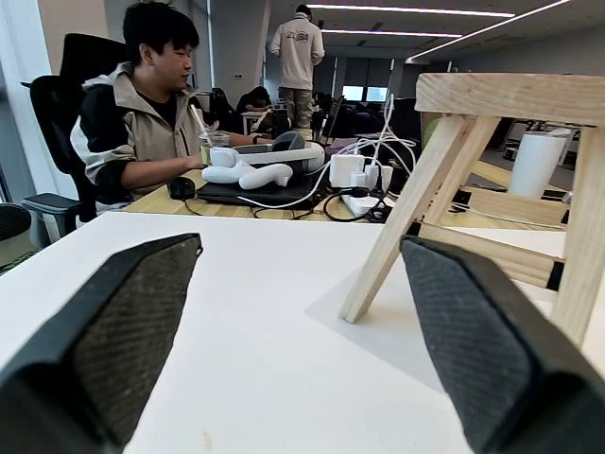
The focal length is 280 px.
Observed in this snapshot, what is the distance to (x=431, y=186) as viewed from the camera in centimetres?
23.1

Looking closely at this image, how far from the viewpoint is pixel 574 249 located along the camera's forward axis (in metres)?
0.194

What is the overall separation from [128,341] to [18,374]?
0.020 metres

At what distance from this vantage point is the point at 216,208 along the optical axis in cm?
56.9

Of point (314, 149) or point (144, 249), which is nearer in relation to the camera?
point (144, 249)

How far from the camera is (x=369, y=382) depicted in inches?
8.75

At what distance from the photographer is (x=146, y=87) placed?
0.905 m

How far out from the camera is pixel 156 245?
76 mm

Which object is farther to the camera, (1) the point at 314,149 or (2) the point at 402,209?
(1) the point at 314,149

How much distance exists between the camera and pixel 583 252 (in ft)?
0.626

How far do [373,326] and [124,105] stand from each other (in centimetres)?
94.9

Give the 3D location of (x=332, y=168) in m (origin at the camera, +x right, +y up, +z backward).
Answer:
(0.075, 0.156, -0.677)

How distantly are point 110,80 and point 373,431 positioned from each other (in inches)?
42.41

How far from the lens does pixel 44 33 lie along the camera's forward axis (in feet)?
3.489

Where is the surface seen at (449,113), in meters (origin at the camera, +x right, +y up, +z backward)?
(0.106, 0.086, -0.205)

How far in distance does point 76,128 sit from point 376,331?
100.7 centimetres

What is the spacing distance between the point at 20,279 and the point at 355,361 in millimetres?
363

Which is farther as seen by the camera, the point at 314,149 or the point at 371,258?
the point at 314,149

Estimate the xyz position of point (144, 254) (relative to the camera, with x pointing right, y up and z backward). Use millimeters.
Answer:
(-38, -5, -70)

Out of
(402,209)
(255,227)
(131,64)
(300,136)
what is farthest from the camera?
(131,64)

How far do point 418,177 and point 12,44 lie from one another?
1.617 meters

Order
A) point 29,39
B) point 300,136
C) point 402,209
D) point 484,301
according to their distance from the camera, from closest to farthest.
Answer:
point 484,301 < point 402,209 < point 300,136 < point 29,39

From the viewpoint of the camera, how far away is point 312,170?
0.767 m
